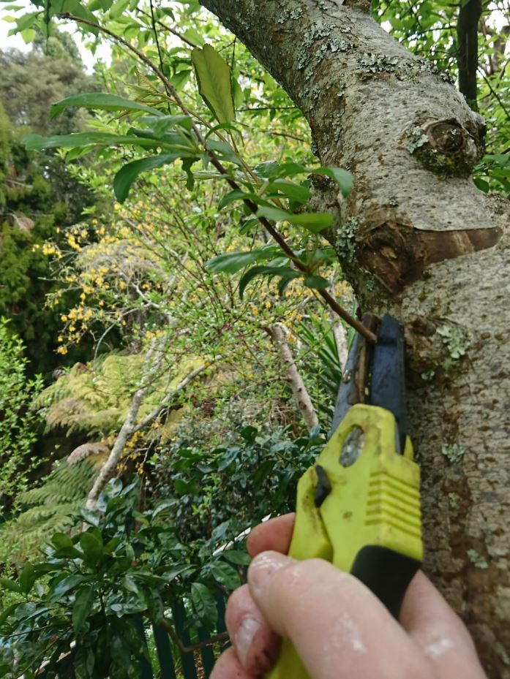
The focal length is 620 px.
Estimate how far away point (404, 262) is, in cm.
45.7
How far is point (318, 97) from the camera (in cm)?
57.0
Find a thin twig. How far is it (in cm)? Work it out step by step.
Location: (233, 182)
Edges: (66, 12), (373, 343)
Size in pixels = sqrt((373 - 66)^2 + (343 - 12)^2) = 451 px
Real size ≈ 32.0 cm
Depth = focal length * real size / size in pixels = 620 * 32.0 / 451 = 44.0 cm
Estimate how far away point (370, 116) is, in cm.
51.6
